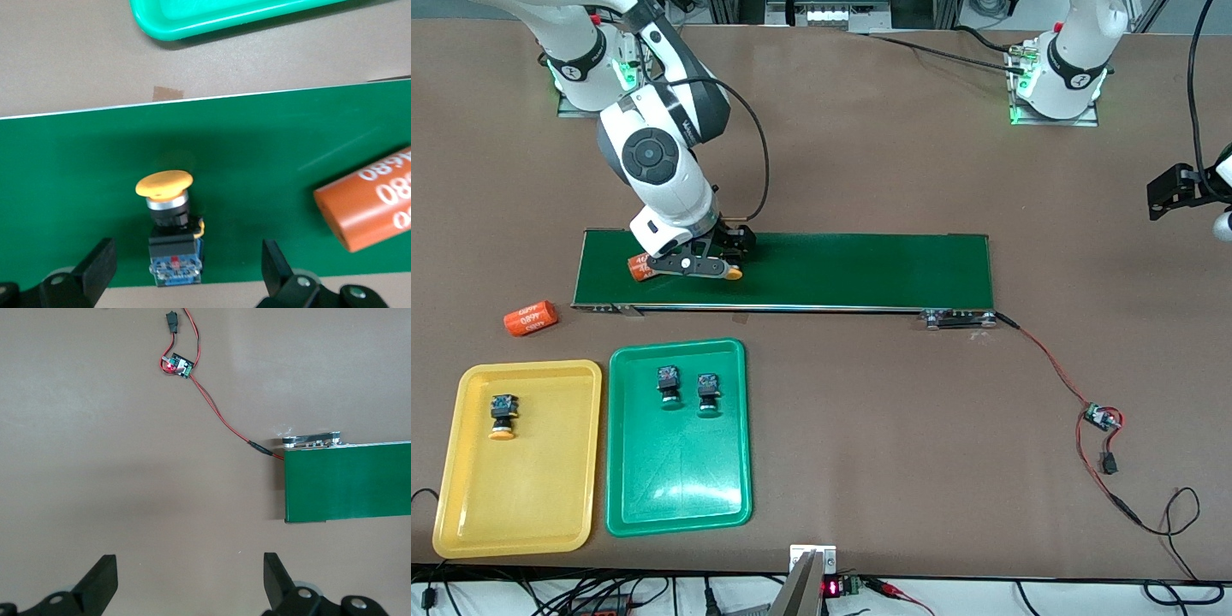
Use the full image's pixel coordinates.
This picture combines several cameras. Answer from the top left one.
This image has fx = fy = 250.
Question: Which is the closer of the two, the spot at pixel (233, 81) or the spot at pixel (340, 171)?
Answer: The spot at pixel (340, 171) is closer.

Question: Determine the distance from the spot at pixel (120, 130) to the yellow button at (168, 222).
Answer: Close to 7.3 centimeters.

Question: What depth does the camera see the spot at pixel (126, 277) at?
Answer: Around 20.3 centimeters.

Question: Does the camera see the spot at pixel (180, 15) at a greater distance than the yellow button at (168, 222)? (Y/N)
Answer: Y

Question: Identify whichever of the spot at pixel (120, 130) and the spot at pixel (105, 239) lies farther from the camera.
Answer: Looks like the spot at pixel (120, 130).

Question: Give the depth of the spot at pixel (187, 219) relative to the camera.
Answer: Estimated at 17.2 centimeters.

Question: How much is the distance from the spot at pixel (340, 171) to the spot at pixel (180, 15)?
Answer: ~18.9 centimeters

